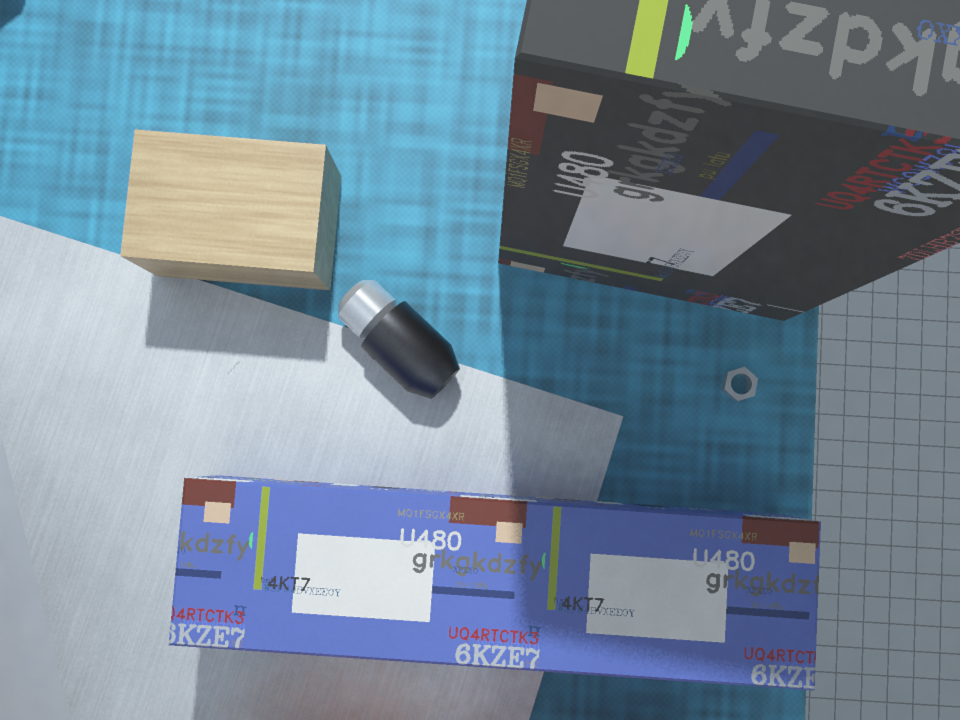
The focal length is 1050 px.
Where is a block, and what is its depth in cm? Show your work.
Location: (232, 209)
Edge pixels: (127, 201), (336, 218)
Apparent span = √((336 - 127)² + (218 - 201)²) = 210 px
Physical span ≈ 6.1 cm
Depth = focal length · physical span / apparent span = 1050 · 6.1 / 210 = 30.5 cm
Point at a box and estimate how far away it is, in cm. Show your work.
Location: (497, 581)
Edge pixels: (177, 559), (817, 603)
Apparent span = √((817 - 177)² + (603 - 559)²) = 642 px
Physical span ≈ 17.7 cm
Depth = focal length · physical span / apparent span = 1050 · 17.7 / 642 = 28.9 cm
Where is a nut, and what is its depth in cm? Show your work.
Location: (748, 377)
Edge pixels: (721, 389), (757, 378)
Apparent span = √((757 - 721)² + (389 - 378)²) = 38 px
Physical span ≈ 1.2 cm
Depth = focal length · physical span / apparent span = 1050 · 1.2 / 38 = 33.2 cm
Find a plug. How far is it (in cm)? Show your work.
Location: (399, 339)
Edge pixels: (348, 291), (446, 384)
Apparent span = √((446 - 348)² + (384 - 291)²) = 135 px
Physical span ≈ 4.1 cm
Depth = focal length · physical span / apparent span = 1050 · 4.1 / 135 = 31.9 cm
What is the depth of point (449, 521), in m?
0.293
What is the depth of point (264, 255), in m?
0.304
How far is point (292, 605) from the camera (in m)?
0.291
